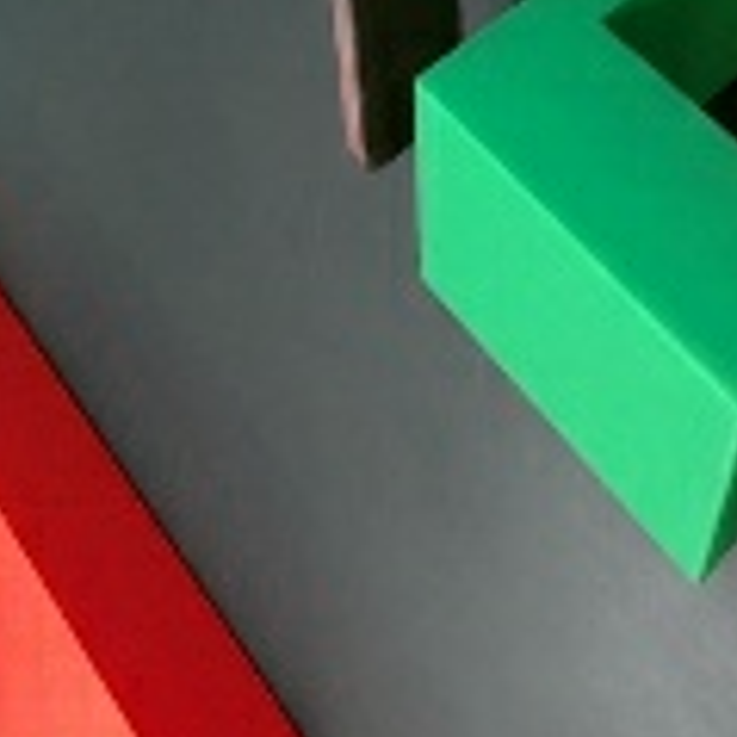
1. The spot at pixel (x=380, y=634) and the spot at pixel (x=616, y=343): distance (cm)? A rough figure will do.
12 centimeters.
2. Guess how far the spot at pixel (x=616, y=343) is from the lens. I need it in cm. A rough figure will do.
14 centimeters.
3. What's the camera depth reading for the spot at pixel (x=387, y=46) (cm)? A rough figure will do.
16 centimeters.
